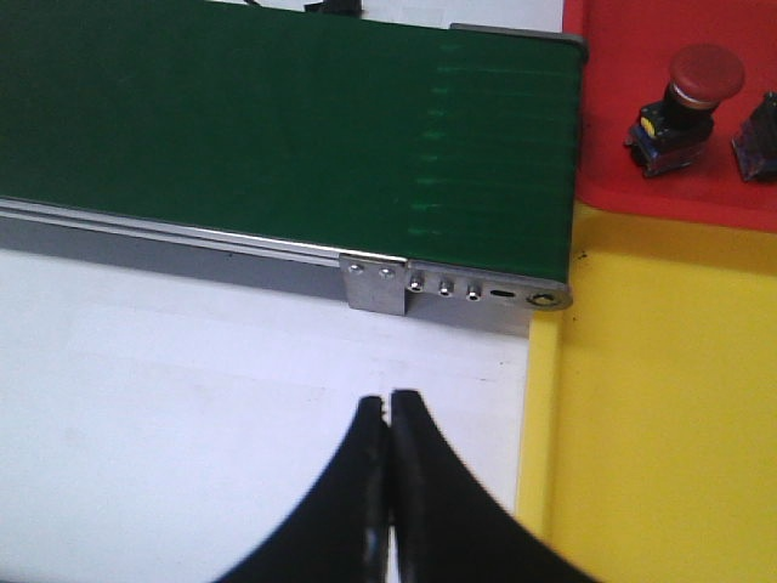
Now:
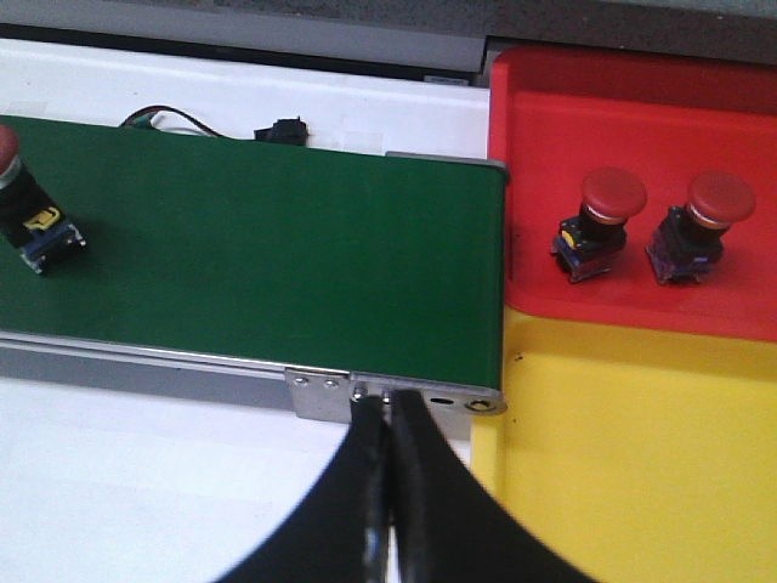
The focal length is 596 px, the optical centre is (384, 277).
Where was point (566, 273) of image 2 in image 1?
[641, 167]
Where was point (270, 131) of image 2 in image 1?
[321, 6]
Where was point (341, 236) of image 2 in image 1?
[400, 117]
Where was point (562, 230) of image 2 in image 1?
[642, 117]
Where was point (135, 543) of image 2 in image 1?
[192, 419]
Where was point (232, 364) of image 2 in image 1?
[286, 249]
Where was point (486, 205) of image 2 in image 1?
[560, 85]
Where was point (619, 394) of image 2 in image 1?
[690, 296]
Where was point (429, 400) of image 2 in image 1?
[488, 292]
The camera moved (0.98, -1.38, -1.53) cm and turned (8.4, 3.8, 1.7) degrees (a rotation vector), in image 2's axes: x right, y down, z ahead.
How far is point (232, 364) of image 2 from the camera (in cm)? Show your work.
In image 1: (286, 249)
Lens distortion: small
With the camera's turn undone = (286, 249) rotated by (-8.4, -3.8, -1.7) degrees = (245, 340)
Shift in y = 340 − 364 = -24 px
Pixels from centre = 340 − 277 = 63 px
Depth = (focal length × move down − pixels from centre × move ahead) / shift = (596 × (-1.38) − 63 × (-1.53)) / (-24) = (-822.48 − (-96.39)) / (-24) = -726.09 / (-24) = 30.3 cm
